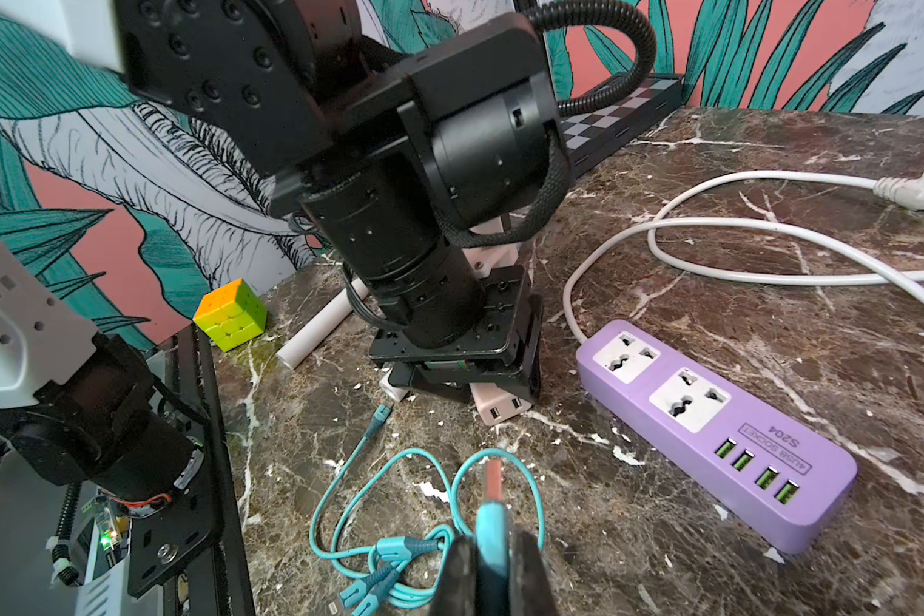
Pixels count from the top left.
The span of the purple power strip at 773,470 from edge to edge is 6 centimeters.
